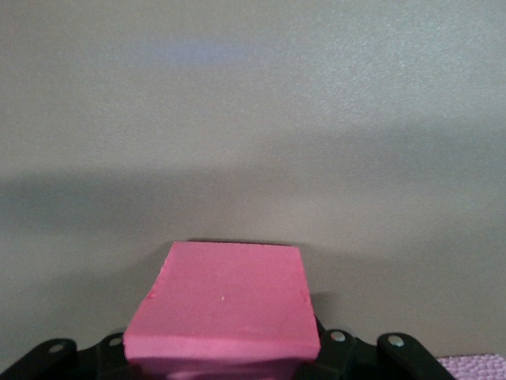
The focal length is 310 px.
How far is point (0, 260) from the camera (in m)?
0.154
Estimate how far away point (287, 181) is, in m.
0.146
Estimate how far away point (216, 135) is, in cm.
14.2
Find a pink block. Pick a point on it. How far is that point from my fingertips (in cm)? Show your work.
Where the fingertips would meet: pixel (234, 302), depth ≈ 16.4 cm
Pink block: pixel (225, 313), depth ≈ 10.0 cm
Forward = object depth - fingertip depth = 10.0 - 16.4 = -6.4 cm
Right of the fingertips ≈ 0.1 cm
Down from the fingertips ≈ -2.0 cm
Straight-line distance = sqrt(forward^2 + right^2 + down^2) = sqrt((-6.4)^2 + 0.1^2 + (-2.0)^2) = 6.7 cm
